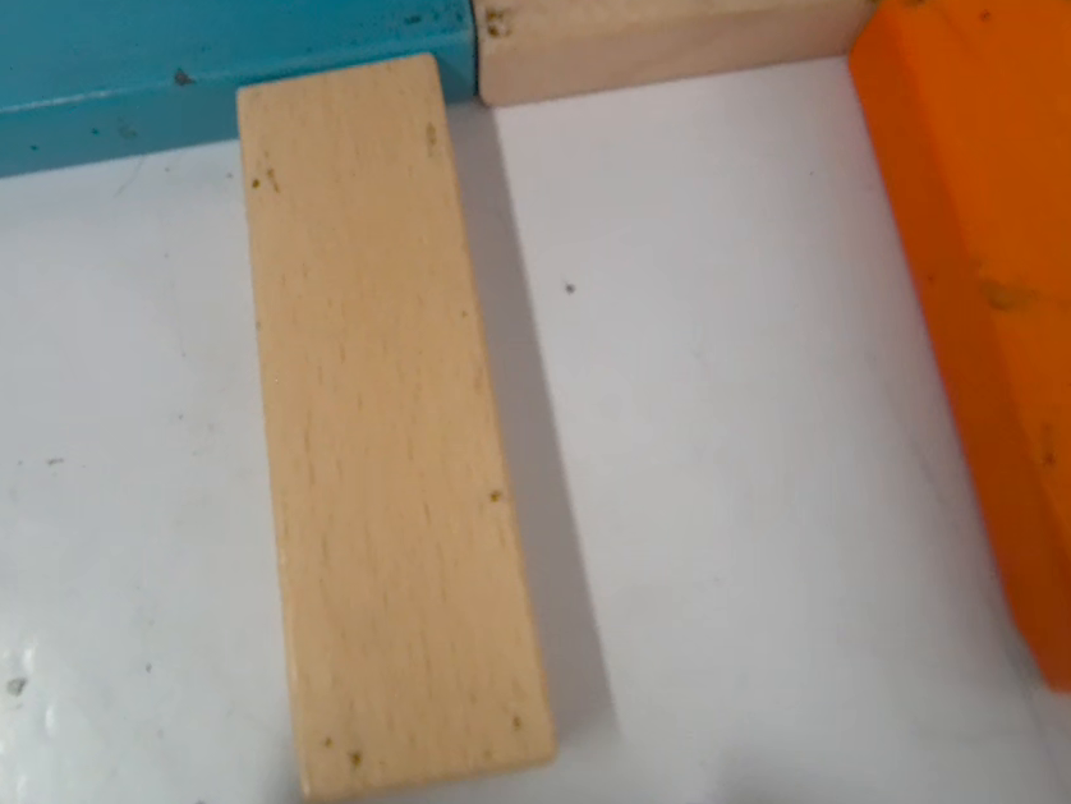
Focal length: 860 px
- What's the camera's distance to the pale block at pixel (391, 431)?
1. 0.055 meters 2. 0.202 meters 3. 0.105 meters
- 3
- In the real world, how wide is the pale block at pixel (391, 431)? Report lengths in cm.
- 2.9 centimeters.
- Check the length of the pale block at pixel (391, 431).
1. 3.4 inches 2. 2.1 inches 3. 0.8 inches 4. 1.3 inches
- 1
